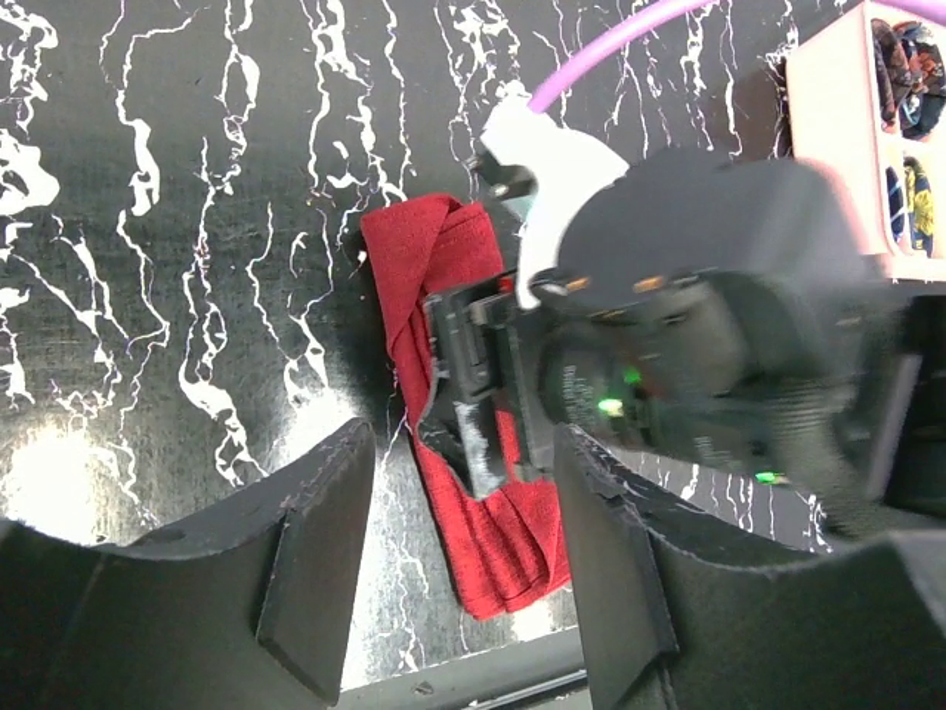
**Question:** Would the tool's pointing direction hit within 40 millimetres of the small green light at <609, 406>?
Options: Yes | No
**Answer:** No

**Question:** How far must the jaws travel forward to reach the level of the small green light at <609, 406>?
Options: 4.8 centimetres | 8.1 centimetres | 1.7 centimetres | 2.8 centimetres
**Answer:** 4.8 centimetres

